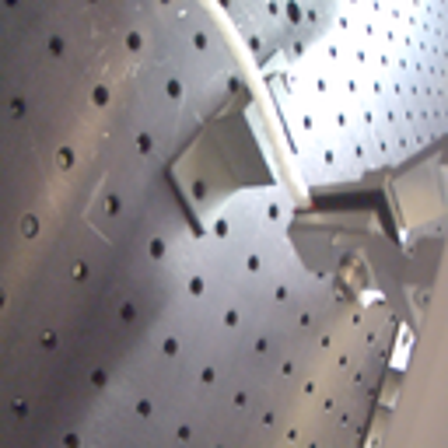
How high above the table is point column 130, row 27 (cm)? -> 0.0
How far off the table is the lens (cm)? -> 14.7
